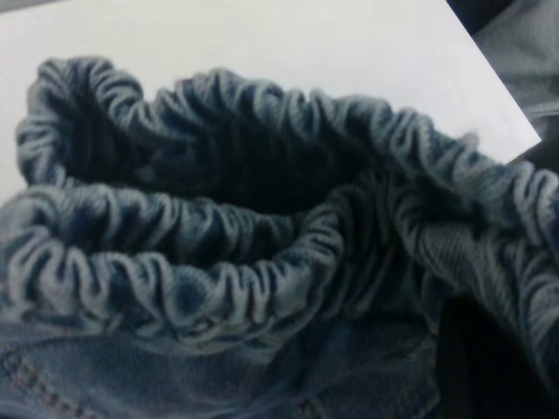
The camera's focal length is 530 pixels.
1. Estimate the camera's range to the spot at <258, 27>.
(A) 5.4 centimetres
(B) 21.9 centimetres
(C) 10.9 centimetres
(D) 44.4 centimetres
D
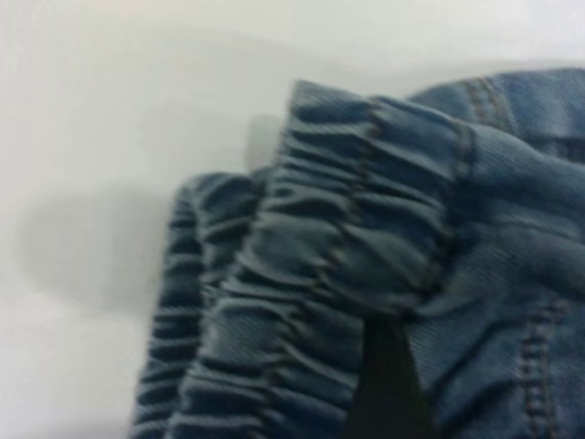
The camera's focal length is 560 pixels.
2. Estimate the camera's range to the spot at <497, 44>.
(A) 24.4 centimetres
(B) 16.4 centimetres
B
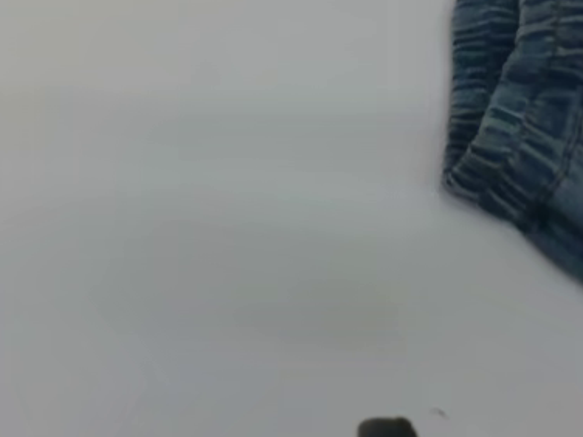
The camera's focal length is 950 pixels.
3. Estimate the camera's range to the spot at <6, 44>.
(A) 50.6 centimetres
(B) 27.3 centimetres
A
